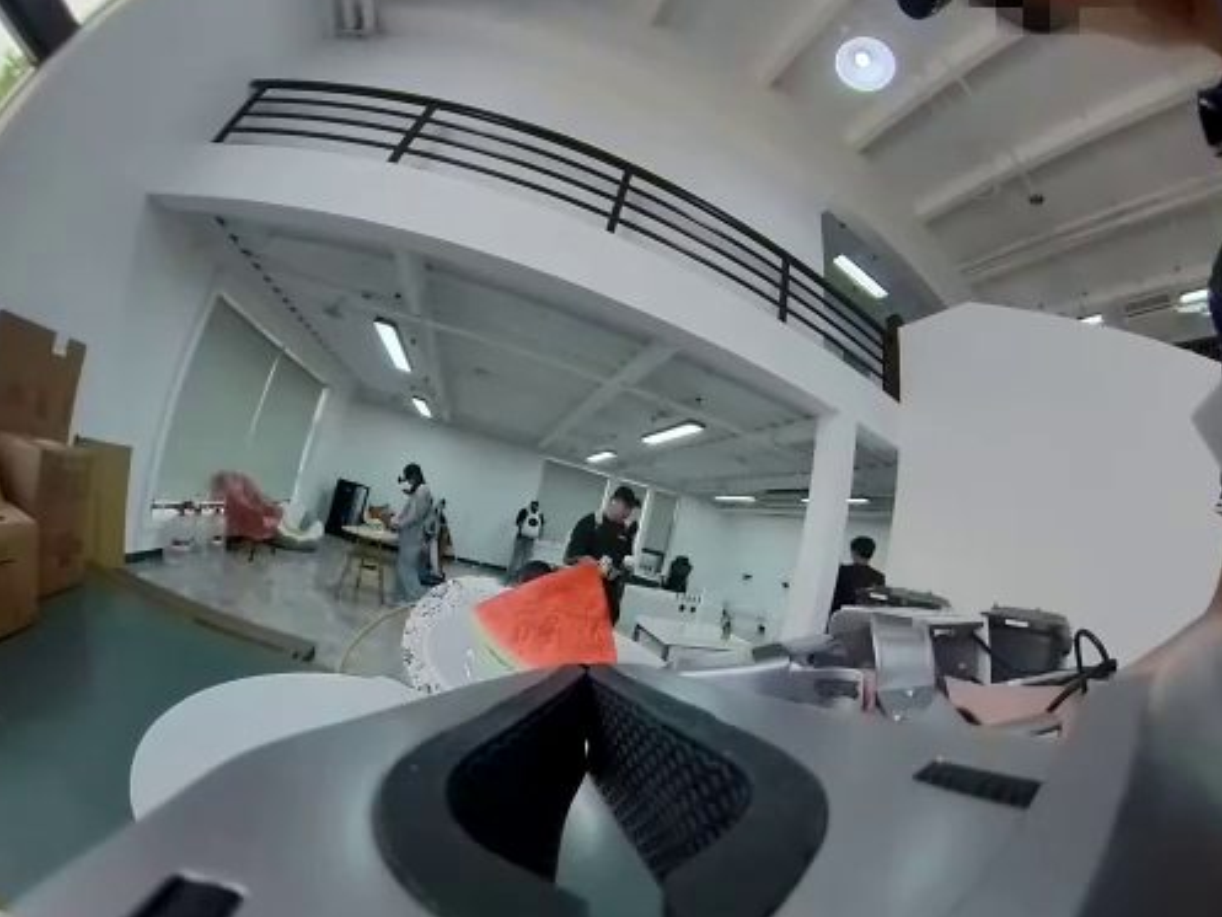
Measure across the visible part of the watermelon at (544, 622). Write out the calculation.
True span ~ 6.5 cm
Edge pixels: (479, 636), (609, 610)
Apparent span = sqrt((609 - 479)**2 + (636 - 610)**2) = 133 px
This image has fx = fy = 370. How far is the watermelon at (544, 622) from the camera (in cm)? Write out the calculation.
Depth = focal length * true span / apparent span = 370 * 6.5 / 133 = 18.1 cm
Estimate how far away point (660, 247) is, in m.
2.268
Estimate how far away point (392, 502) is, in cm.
494.2
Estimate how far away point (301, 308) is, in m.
3.199
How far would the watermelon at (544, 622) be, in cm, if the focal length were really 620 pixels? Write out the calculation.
Depth = focal length * true span / apparent span = 620 * 6.5 / 133 = 30.3 cm
